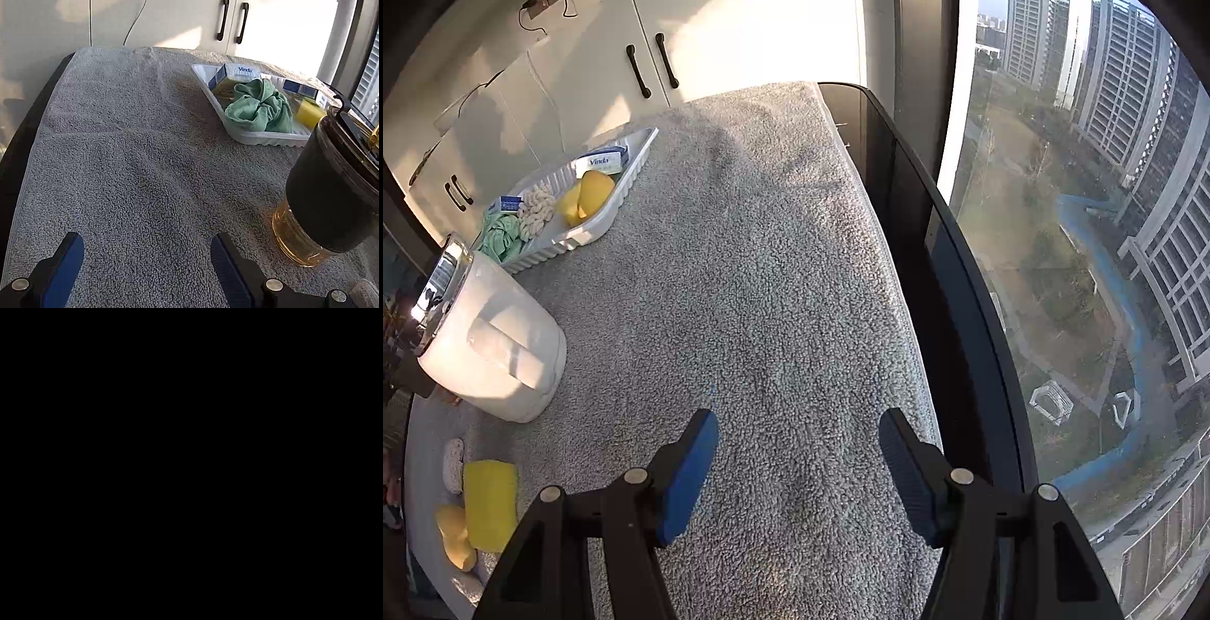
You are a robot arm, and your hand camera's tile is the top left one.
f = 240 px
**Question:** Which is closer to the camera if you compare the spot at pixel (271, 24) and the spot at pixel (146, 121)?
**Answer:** The spot at pixel (146, 121).

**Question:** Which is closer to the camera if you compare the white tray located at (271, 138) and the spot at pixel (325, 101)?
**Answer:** The white tray located at (271, 138).

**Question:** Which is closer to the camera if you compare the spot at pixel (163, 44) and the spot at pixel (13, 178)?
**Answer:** The spot at pixel (13, 178).

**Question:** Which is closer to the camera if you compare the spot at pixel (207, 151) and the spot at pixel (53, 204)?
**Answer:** The spot at pixel (53, 204).

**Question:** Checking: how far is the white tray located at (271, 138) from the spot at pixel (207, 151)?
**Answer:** 8.3 cm.

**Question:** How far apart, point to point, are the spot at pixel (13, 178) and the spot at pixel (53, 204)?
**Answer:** 6.2 cm.

